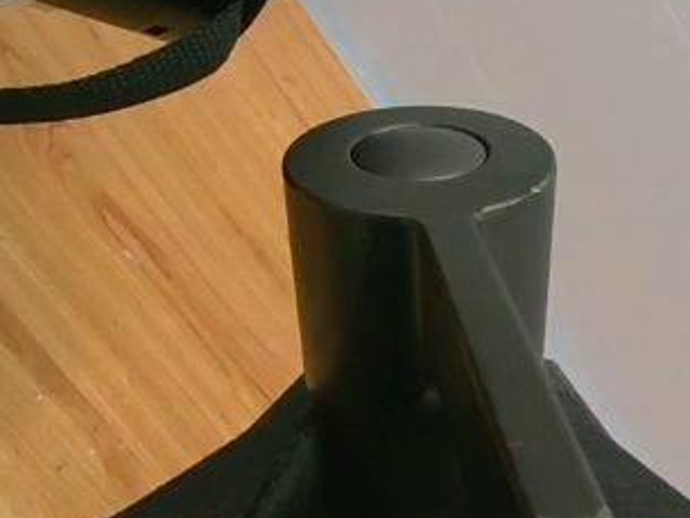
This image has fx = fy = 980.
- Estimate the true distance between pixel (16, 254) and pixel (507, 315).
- approximately 363 millimetres
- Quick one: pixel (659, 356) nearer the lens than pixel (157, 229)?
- no
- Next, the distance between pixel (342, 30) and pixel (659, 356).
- approximately 380 millimetres
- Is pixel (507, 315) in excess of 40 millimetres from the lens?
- yes
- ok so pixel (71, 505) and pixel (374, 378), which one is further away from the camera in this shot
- pixel (71, 505)
